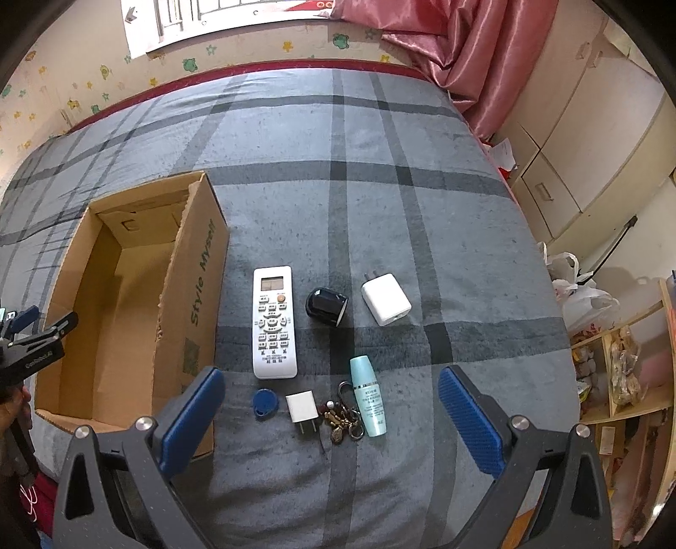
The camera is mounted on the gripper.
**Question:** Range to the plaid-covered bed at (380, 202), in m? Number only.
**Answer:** 0.384

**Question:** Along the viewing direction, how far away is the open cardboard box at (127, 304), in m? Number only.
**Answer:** 0.295

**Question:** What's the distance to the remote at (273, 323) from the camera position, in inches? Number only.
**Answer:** 11.1

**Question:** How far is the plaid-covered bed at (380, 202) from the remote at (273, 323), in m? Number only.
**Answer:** 0.245

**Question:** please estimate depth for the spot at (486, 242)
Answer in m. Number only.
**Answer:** 0.358

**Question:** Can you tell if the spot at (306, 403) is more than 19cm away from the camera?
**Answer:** yep

